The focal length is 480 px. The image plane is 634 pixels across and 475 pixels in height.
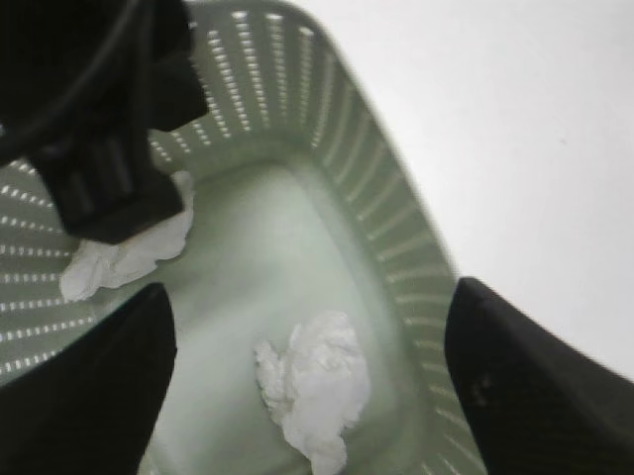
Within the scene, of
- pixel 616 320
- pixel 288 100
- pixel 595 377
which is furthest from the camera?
pixel 616 320

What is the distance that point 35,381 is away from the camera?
3.07 inches

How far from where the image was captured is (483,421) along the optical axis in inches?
4.06

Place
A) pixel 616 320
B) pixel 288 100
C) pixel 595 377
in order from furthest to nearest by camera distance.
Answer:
pixel 616 320
pixel 288 100
pixel 595 377

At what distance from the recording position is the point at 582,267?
271mm

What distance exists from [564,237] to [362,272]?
13.4 centimetres

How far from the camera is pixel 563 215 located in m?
0.278

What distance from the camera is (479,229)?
0.278m

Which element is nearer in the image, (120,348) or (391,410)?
(120,348)

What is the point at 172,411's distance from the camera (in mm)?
201

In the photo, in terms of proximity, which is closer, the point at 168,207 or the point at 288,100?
the point at 168,207

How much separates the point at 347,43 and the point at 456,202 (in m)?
0.121

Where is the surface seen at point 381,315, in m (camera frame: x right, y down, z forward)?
(0.027, 0.042, 0.212)

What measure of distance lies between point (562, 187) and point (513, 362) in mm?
224

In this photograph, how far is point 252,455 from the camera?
0.199m

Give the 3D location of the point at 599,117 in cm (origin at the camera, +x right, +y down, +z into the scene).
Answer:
(16.6, -6.1, 29.0)

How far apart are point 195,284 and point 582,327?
205mm

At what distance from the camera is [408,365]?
0.689 ft

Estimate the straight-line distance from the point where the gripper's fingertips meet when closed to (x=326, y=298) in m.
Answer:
0.092

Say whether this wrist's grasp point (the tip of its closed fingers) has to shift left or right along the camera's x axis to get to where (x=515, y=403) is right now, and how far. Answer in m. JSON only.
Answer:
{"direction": "right", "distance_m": 0.037}

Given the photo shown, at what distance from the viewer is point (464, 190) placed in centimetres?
28.3

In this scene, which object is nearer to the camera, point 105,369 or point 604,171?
point 105,369

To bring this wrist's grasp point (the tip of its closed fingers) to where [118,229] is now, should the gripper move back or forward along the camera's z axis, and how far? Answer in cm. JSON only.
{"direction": "back", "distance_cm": 3.0}

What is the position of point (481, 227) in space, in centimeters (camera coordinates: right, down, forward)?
(9.3, 0.4, 27.8)

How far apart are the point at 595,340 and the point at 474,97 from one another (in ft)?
0.501

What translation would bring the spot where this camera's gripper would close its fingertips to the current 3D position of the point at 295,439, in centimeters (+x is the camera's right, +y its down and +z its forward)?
(-0.8, 6.1, 7.1)

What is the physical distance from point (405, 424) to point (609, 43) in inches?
10.24
